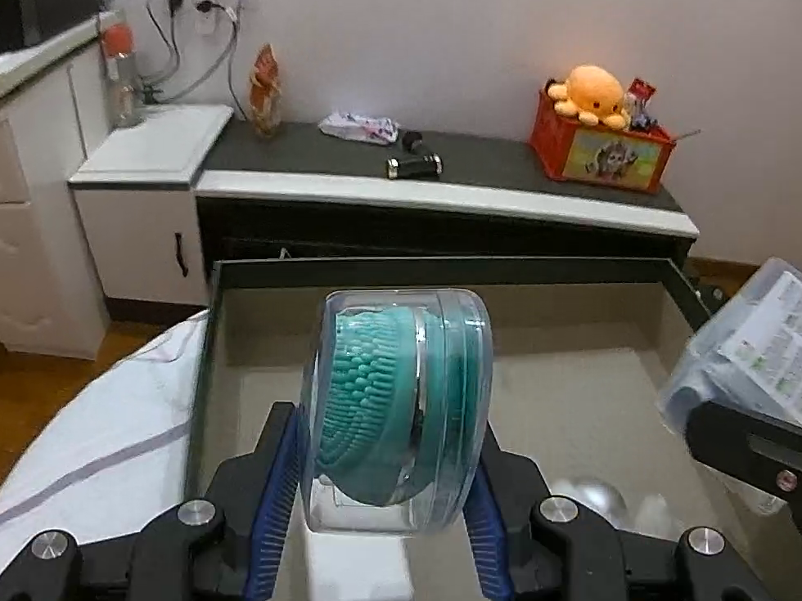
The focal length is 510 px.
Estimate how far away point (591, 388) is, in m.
0.28
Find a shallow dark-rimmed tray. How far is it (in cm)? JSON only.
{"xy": [211, 370], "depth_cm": 22.1}
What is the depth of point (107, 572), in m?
0.07
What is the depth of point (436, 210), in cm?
101.8
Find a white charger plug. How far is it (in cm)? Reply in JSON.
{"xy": [358, 574], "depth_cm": 17.0}
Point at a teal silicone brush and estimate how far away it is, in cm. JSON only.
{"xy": [400, 401], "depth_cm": 9.4}
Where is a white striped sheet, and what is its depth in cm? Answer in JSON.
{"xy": [87, 483], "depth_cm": 20.3}
